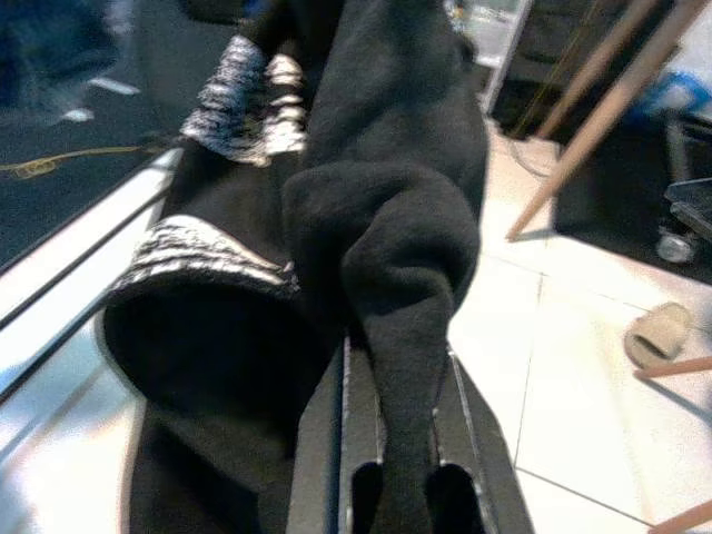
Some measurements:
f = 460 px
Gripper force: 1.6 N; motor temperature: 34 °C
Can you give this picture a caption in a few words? Dark fabric hanging at a gripper
what is distance of the black cloth @ (383, 239) to the camera
(in m) Use a full sentence. Relative to the camera, the black cloth @ (383, 239) sits at a depth of 0.080 m.
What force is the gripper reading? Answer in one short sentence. The gripper force reads 1.6 N.
From where the camera is, is the point at (350, 40) the more distant one compared to the point at (472, 444)? Reply YES or NO. YES
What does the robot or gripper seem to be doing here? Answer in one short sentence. It seems to be picking up or moving a piece of black fabric.
Determine the distance from the point at (547, 457) to the black cloth @ (383, 239). (in m) Use a full sentence. The point at (547, 457) and the black cloth @ (383, 239) sit about 0.994 m from each other.
Checking: how far is the point at (342, 67) from my camera right now? (in m) Use a full sentence. The point at (342, 67) lies at roughly 0.108 m from the camera.
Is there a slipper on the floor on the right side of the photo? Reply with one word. Yes
